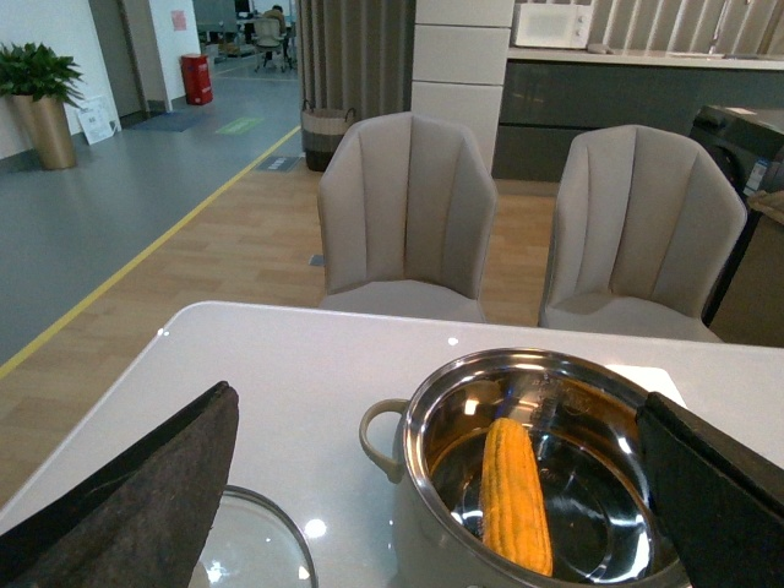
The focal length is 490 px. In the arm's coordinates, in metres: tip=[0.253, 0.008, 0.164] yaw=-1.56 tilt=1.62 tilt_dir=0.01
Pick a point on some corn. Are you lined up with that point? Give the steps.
Corn: at (516, 533)
Going straight down, the gripper lands: below the image
Error right in the image ~ 0.089 m
Error up in the image ~ 0.151 m
Image right, in the arm's axes = (cos(yaw), sin(yaw)) = (cos(-1.56), sin(-1.56)) = (0.011, -1.000)
Image up, in the arm's axes = (-sin(yaw), cos(yaw)) = (1.000, 0.011)
Move = error right * image right + error up * image up = 0.089 * (0.011, -1.000) + 0.151 * (1.000, 0.011) = (0.152, -0.087) m
Goal = tip + move = (0.253, 0.008) + (0.152, -0.087) = (0.405, -0.079) m
Distance to move = sqrt(0.152**2 + (-0.087)**2) = 0.175 m
Lined up (within 0.02 m)? 0.175 >= 0.02, so no
